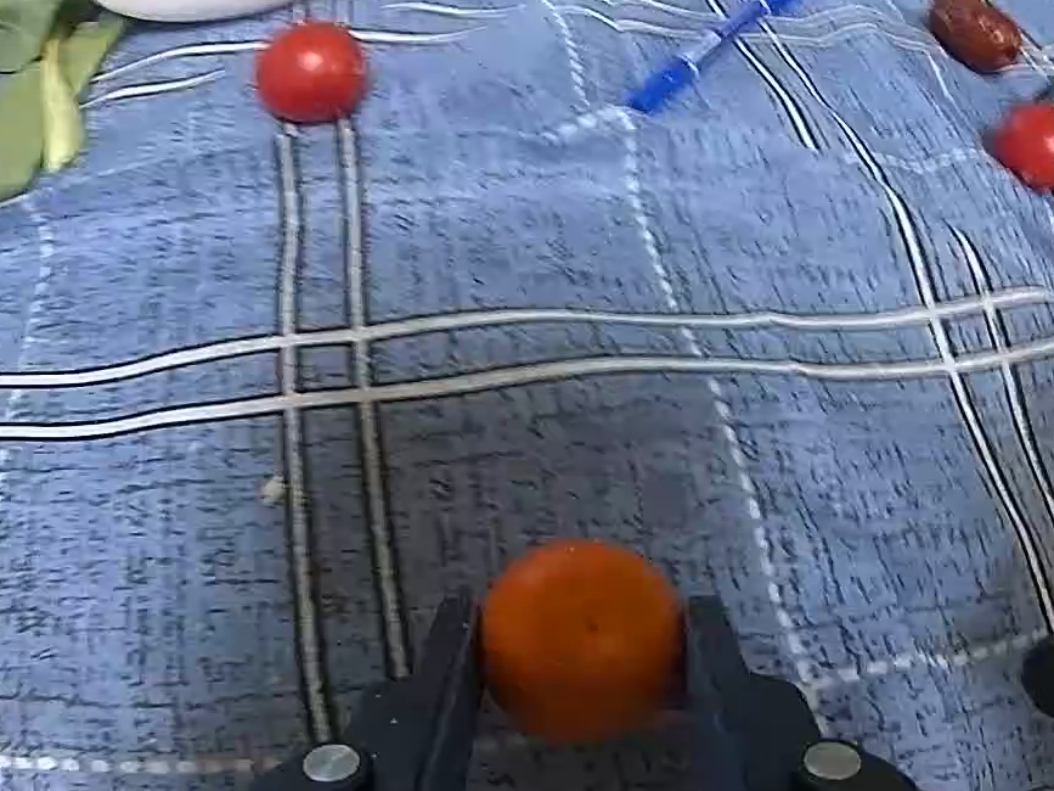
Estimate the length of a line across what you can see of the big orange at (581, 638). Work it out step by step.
True size ≈ 3.2 cm
Opposite edges: (581, 539), (581, 740)
Apparent size = 740 − 539 = 201 px
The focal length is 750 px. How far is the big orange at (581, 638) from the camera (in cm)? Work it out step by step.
Depth = focal length × true size ÷ apparent size = 750 × 3.2 ÷ 201 = 11.9 cm
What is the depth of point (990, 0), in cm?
26.9
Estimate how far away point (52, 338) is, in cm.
14.3
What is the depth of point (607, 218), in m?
0.18
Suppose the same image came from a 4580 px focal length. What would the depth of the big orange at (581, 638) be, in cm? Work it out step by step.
Depth = focal length × true size ÷ apparent size = 4580 × 3.2 ÷ 201 = 72.9 cm
